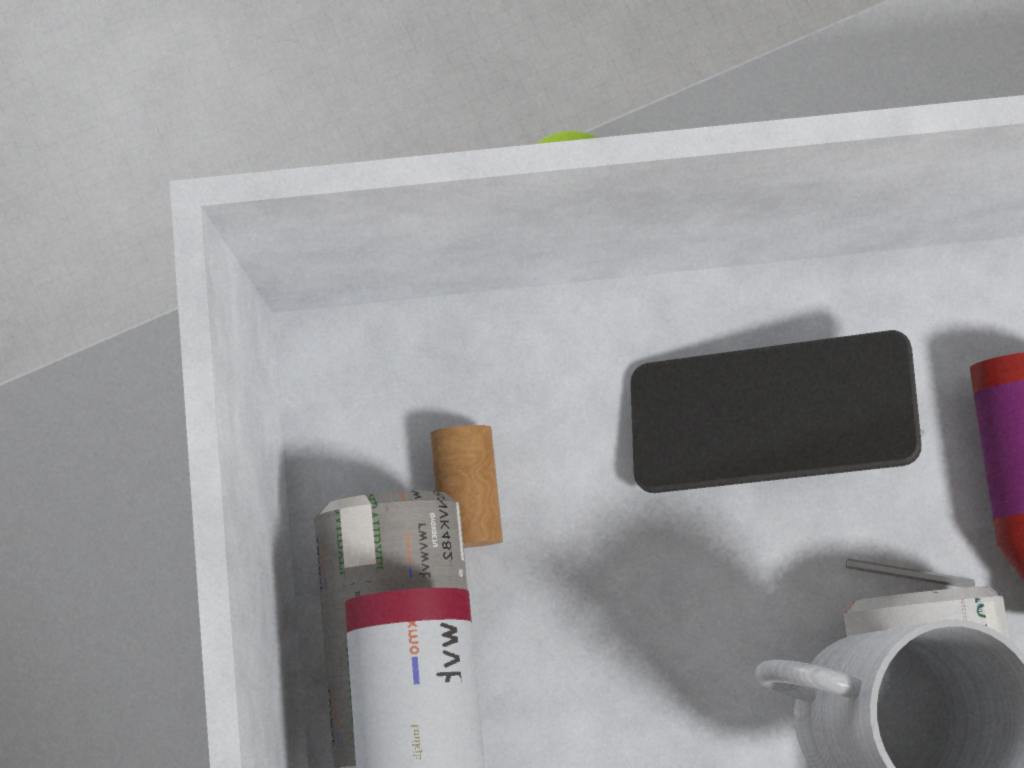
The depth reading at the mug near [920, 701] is 0.829 metres.
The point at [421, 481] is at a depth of 0.939 metres.
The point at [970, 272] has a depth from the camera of 0.958 metres.
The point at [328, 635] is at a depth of 0.854 metres.
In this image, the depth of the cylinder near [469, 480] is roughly 0.905 metres.
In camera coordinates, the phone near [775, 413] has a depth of 0.905 metres.
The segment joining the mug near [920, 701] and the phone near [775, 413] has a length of 0.171 metres.
